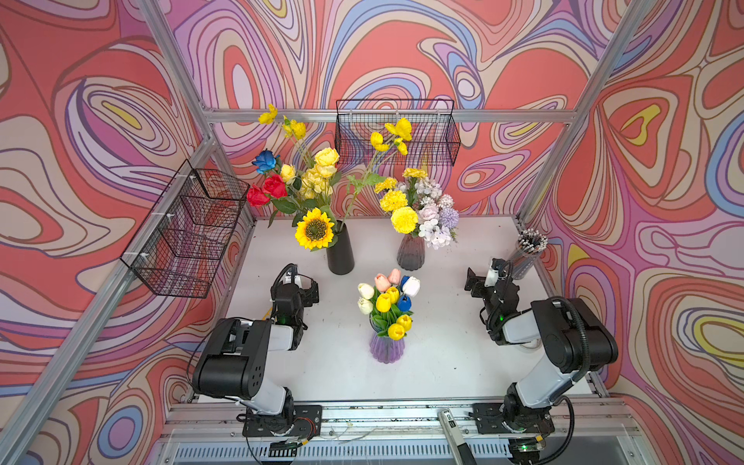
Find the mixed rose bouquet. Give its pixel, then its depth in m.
(308, 180), 0.764 m
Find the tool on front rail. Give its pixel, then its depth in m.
(448, 426), 0.708 m
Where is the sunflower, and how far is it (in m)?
(315, 230), 0.669 m
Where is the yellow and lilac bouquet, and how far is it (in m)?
(415, 202), 0.919 m
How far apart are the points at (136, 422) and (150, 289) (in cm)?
30.8
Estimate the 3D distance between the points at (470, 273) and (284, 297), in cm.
55.9
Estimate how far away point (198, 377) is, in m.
0.446
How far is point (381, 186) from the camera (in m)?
0.845
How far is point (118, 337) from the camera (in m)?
0.623
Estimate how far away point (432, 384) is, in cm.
81.5
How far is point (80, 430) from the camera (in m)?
0.533
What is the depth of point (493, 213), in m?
1.265
